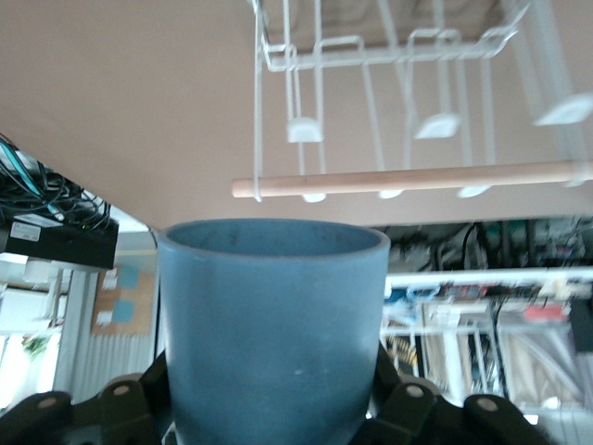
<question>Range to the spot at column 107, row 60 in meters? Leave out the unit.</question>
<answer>0.366</answer>
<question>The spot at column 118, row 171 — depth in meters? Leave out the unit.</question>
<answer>0.612</answer>
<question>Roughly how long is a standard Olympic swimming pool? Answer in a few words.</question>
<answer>50 metres long</answer>
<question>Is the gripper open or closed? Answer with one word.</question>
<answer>Open</answer>
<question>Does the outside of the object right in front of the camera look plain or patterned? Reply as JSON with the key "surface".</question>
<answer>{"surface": "plain"}</answer>
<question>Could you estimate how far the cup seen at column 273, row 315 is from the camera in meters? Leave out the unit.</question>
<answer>0.087</answer>
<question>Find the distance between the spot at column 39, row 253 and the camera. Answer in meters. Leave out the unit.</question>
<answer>0.743</answer>
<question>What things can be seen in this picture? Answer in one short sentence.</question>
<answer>There is a blue cup, black gripper fingers, a white wire rack, a wooden rod, a bundle of cables and cluttered shelves.</answer>
